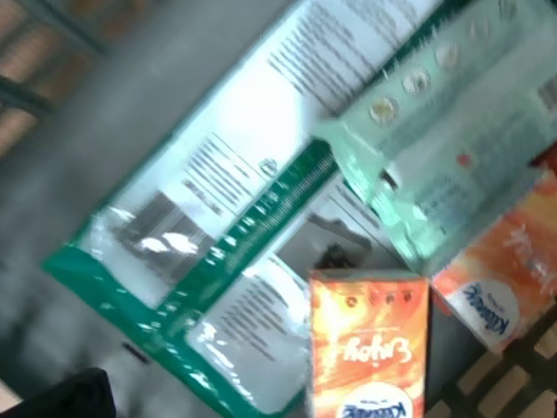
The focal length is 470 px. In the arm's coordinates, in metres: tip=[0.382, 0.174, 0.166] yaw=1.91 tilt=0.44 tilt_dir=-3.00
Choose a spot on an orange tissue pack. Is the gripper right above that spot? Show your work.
Orange tissue pack: pixel (371, 303)
Where the gripper would land: (304, 299)
Offset right in the picture ~ 0.028 m
Offset up in the picture ~ -0.001 m
Picture right, in the arm's axes = (cos(yaw), sin(yaw)) = (cos(1.91), sin(1.91)) = (-0.333, 0.943)
Picture up, in the arm's axes = (-sin(yaw), cos(yaw)) = (-0.943, -0.333)
Move = offset right * picture right + offset up * picture up = 0.028 * (-0.333, 0.943) + (-0.001) * (-0.943, -0.333) = (-0.008, 0.027) m
Goal = tip + move = (0.382, 0.174) + (-0.008, 0.027) = (0.374, 0.201) m
Length of the move = sqrt((-0.008)**2 + 0.027**2) = 0.028 m
Lined up (within 0.02 m)? 0.028 >= 0.02, so no
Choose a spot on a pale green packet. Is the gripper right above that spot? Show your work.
Pale green packet: pixel (444, 129)
Where the gripper would land: (304, 299)
Offset right in the picture ~ 0.062 m
Offset up in the picture ~ 0.076 m
Picture right, in the arm's axes = (cos(yaw), sin(yaw)) = (cos(1.91), sin(1.91)) = (-0.333, 0.943)
Picture up, in the arm's axes = (-sin(yaw), cos(yaw)) = (-0.943, -0.333)
Move = offset right * picture right + offset up * picture up = 0.062 * (-0.333, 0.943) + 0.076 * (-0.943, -0.333) = (-0.092, 0.033) m
Goal = tip + move = (0.382, 0.174) + (-0.092, 0.033) = (0.290, 0.207) m
Length of the move = sqrt((-0.092)**2 + 0.033**2) = 0.098 m
Lined up (within 0.02 m)? 0.098 >= 0.02, so no
